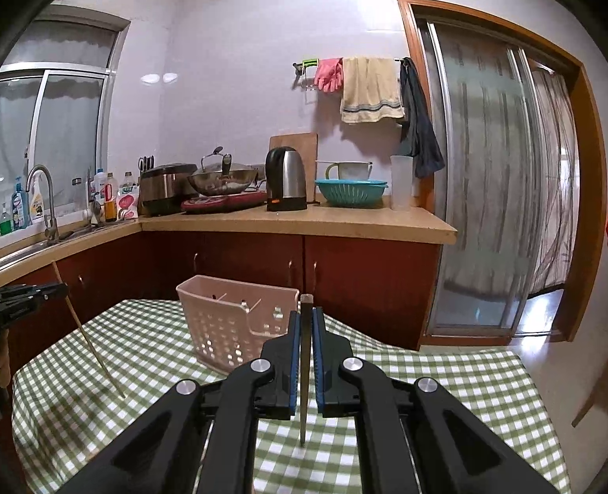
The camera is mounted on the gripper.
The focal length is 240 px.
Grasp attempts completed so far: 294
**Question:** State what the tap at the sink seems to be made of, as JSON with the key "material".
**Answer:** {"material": "metal"}

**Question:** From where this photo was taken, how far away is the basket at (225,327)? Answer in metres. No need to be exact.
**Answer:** 0.31 m

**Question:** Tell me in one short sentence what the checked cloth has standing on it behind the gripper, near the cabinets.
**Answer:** A plastic basket with holes in its sides is standing on the checked cloth.

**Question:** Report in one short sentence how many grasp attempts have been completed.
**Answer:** So far, 294 grasp attempts have been completed.

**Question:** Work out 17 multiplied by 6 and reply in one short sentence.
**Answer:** 17 multiplied by 6 is 102.

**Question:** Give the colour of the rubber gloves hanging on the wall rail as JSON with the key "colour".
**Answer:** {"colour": "pink"}

